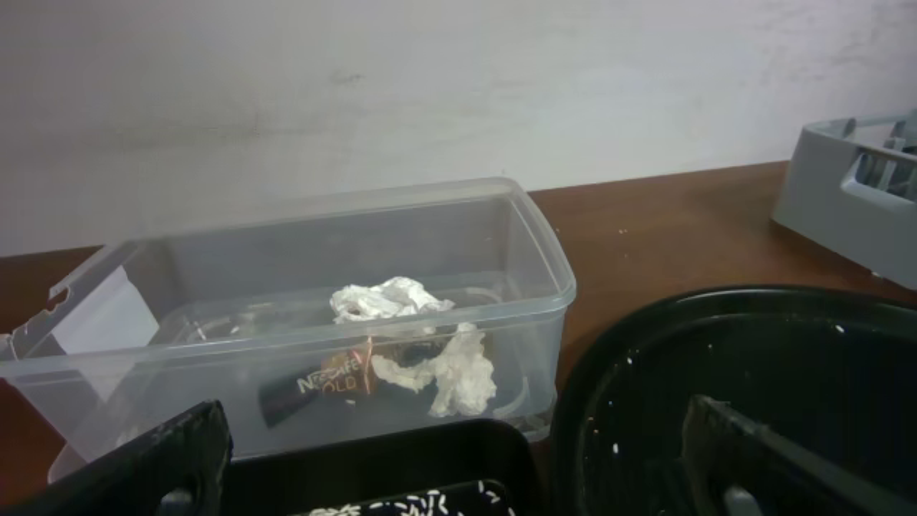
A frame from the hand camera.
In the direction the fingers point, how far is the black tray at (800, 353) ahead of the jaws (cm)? 19.9 cm.
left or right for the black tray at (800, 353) Right, no doubt.
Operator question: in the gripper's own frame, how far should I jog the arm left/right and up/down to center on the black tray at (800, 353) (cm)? It's 24.7 cm to the right and 13.6 cm down.
